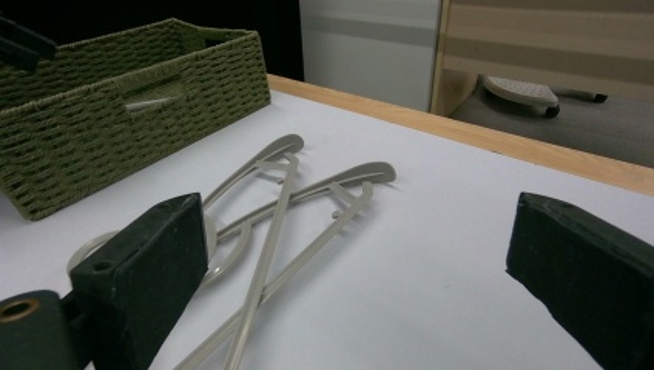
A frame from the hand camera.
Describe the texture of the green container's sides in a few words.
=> Woven, wicker-like texture
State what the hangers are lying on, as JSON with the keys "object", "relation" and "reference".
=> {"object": "hangers", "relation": "on", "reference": "white tabletop"}
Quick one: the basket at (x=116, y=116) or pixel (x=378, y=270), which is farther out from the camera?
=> The basket at (x=116, y=116)
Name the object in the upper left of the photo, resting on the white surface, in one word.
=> Basket
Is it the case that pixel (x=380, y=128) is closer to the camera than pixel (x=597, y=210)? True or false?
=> False
